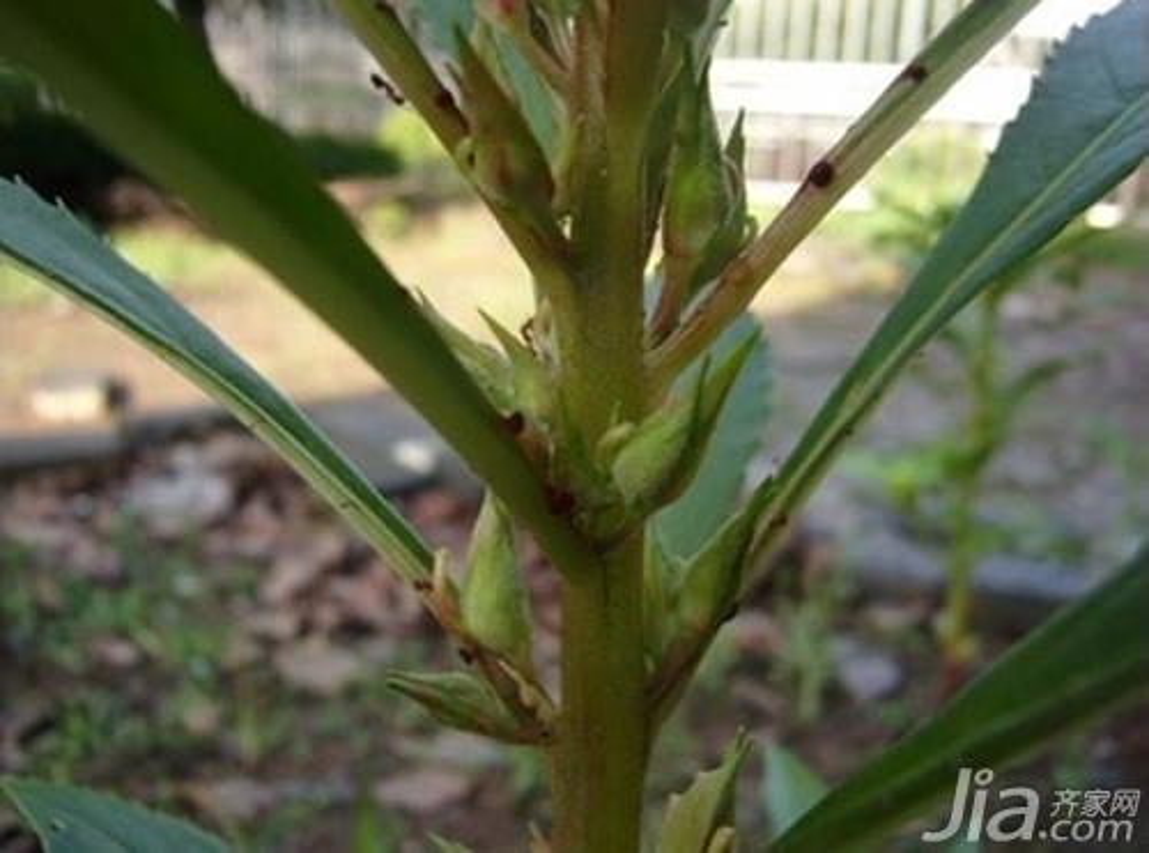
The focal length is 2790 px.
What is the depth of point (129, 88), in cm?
19.2
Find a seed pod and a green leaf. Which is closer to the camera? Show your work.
Seed pod: pixel (695, 175), depth: about 24.3 cm
Green leaf: pixel (722, 451), depth: about 30.5 cm
Comparison: 24.3 < 30.5
Closer to the camera: seed pod
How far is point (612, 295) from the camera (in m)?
0.243
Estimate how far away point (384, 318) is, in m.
0.215
